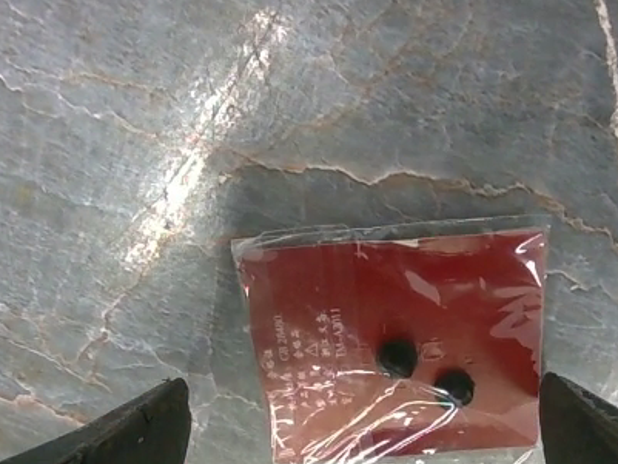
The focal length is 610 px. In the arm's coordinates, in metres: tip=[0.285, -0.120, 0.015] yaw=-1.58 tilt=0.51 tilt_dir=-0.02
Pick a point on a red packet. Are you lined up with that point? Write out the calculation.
Red packet: pixel (396, 347)
Going straight down, the gripper lands at: (360, 388)
Gap right in the image ≈ 0.010 m
Gap up in the image ≈ 0.011 m
Image right, in the arm's axes = (cos(yaw), sin(yaw)) = (cos(-1.58), sin(-1.58)) = (-0.009, -1.000)
Image up, in the arm's axes = (-sin(yaw), cos(yaw)) = (1.000, -0.009)
Move = gap right × image right + gap up × image up = 0.010 × (-0.009, -1.000) + 0.011 × (1.000, -0.009) = (0.011, -0.010) m
Target = tip + move = (0.285, -0.120) + (0.011, -0.010) = (0.296, -0.130) m
Distance to move = √(0.011² + (-0.010)²) = 0.015 m
Lined up (within 0.02 m)? 0.015 < 0.02, so yes
